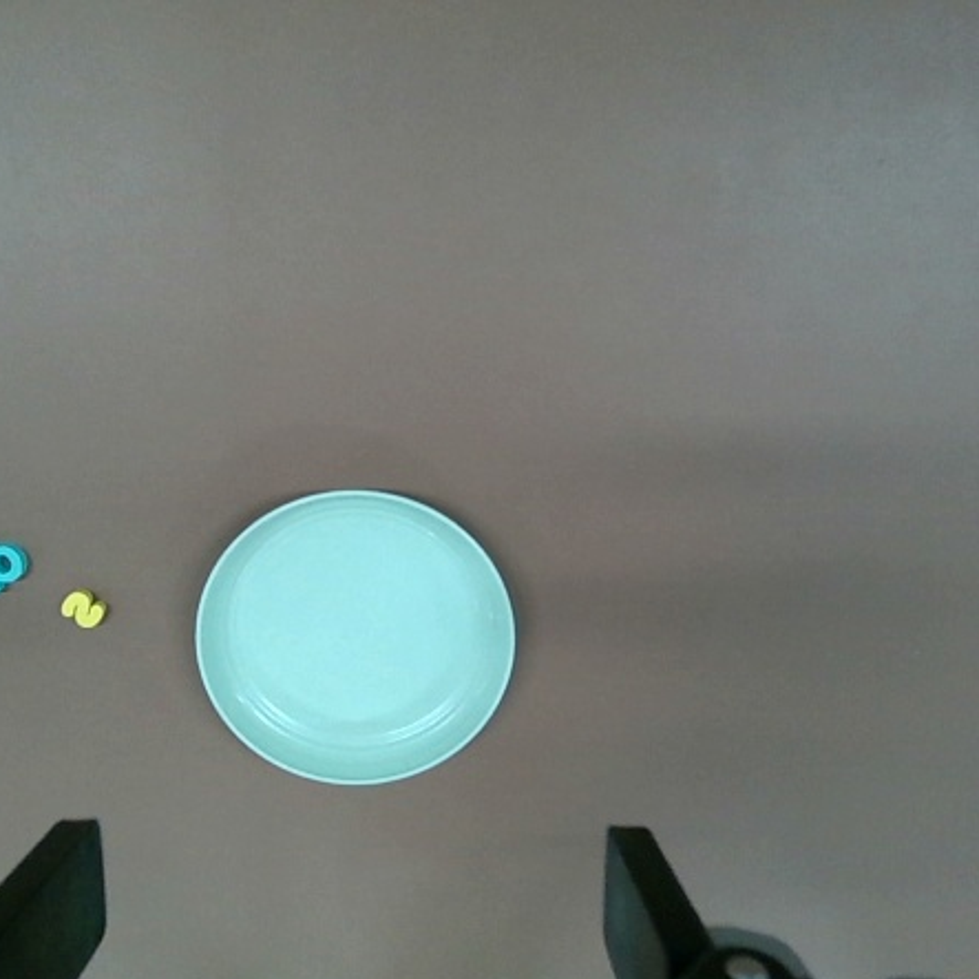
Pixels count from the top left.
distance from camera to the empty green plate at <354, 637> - 55.5 centimetres
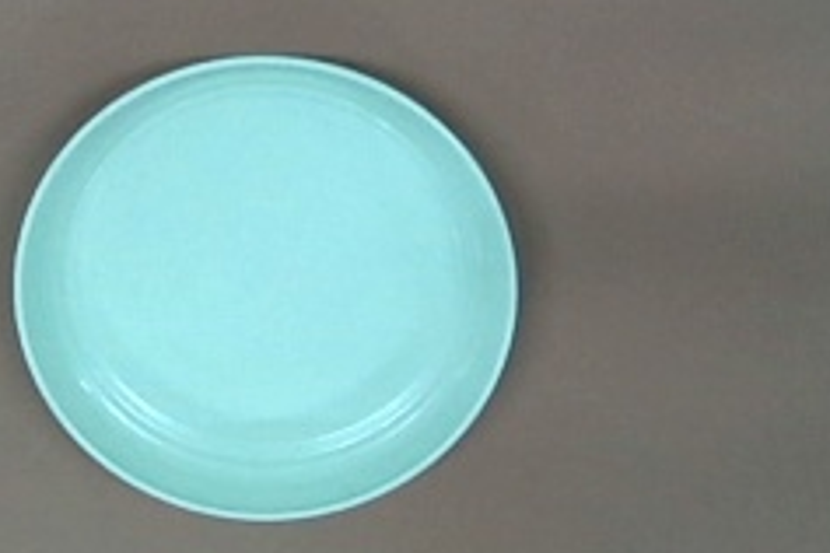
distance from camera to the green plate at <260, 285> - 55.7 centimetres
